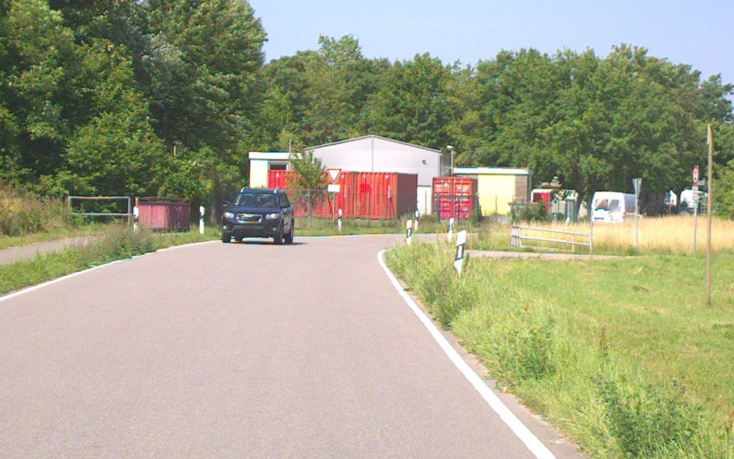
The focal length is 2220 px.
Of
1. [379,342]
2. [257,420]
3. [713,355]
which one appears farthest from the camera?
[713,355]

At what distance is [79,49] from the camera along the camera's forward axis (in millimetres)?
79183

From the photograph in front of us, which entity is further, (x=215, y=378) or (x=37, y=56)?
(x=37, y=56)

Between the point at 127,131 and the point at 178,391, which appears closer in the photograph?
the point at 178,391

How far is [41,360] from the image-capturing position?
63.6 feet

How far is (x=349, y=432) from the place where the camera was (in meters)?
14.4

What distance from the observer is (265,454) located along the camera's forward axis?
12.8m

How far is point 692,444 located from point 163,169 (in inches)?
2636

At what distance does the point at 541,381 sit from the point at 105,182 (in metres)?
59.9

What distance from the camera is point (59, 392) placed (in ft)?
54.6

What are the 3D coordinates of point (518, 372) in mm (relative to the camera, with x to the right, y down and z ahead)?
(1289, 1212, 18977)

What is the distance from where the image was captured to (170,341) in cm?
2221

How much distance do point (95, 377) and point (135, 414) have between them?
133 inches

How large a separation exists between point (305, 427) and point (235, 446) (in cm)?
127

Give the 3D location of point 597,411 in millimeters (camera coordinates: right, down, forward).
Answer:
(1466, 1149, 14157)

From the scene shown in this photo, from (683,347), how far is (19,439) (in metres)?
21.2

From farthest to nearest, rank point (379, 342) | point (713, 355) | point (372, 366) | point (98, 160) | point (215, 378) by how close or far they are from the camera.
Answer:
point (98, 160), point (713, 355), point (379, 342), point (372, 366), point (215, 378)

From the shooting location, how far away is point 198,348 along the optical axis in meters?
21.3

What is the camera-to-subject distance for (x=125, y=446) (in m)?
13.0

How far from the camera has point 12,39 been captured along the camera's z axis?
76.2 meters

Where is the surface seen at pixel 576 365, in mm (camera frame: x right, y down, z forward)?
(1568, 1012, 16663)

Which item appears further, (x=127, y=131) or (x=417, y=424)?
(x=127, y=131)

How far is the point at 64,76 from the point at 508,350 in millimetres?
56983
